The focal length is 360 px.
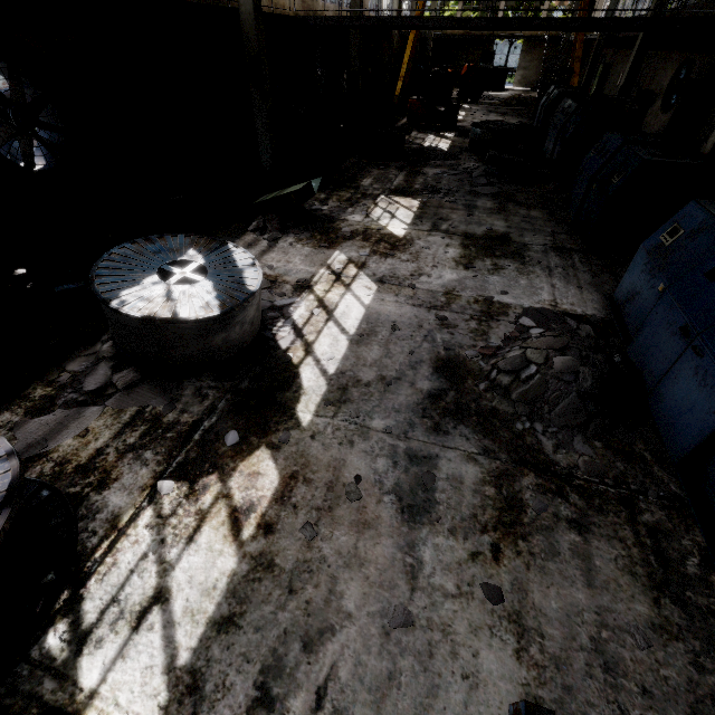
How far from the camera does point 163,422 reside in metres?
4.23

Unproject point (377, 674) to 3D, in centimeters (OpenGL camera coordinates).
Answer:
(14, -228, -257)

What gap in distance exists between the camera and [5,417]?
4.26m

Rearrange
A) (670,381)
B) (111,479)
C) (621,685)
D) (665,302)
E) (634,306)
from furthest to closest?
(634,306)
(665,302)
(670,381)
(111,479)
(621,685)

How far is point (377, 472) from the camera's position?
12.4 ft

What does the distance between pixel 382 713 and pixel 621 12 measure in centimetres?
4348

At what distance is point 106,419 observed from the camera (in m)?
4.25

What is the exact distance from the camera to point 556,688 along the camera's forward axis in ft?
8.30

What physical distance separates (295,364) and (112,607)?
10.1 ft

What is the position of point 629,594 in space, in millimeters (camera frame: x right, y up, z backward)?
(2261, -1973, -2971)

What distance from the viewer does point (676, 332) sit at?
4316mm

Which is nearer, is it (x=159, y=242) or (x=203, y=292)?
(x=203, y=292)

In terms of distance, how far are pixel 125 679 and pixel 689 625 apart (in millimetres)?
4280

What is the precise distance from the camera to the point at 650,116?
19031 millimetres

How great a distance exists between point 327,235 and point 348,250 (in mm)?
958

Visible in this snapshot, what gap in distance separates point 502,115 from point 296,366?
25.8 meters

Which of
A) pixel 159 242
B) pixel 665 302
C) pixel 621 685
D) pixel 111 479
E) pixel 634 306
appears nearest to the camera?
pixel 621 685

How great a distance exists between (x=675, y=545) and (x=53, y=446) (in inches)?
250

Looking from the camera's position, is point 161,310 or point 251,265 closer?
point 161,310

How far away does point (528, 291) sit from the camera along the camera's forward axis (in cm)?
662

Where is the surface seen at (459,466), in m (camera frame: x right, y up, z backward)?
(1.10, -1.17, -3.85)

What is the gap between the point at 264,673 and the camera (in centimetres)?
257
